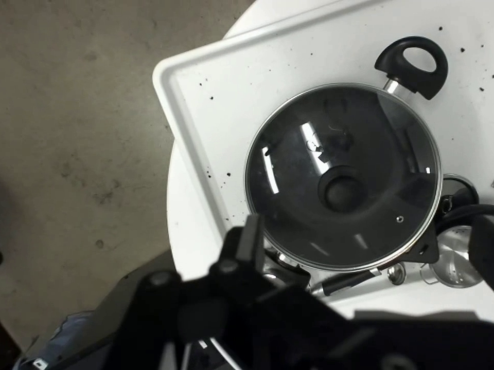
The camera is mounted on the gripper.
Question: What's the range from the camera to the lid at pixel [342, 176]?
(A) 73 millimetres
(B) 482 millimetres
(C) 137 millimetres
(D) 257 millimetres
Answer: (B)

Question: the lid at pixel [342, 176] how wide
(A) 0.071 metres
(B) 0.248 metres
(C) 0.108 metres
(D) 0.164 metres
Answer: (B)

